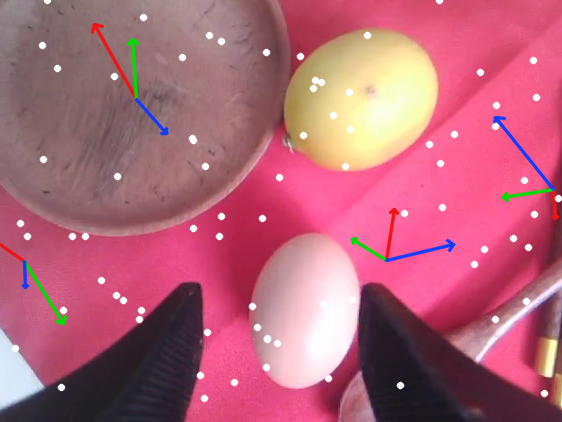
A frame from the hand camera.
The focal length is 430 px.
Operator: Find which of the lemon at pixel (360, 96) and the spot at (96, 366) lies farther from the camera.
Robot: the lemon at pixel (360, 96)
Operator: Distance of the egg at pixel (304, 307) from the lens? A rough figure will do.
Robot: approx. 153 mm
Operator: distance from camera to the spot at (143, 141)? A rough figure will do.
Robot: approx. 199 mm
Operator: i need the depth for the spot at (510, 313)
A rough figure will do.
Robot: approx. 176 mm
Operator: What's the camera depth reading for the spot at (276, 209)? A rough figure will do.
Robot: approx. 197 mm
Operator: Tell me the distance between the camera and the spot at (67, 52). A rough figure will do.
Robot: approx. 207 mm
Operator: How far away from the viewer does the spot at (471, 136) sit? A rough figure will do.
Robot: approx. 195 mm
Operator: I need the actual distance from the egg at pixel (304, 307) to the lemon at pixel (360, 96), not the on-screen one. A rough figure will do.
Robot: approx. 77 mm
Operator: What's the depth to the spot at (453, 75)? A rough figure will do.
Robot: approx. 199 mm
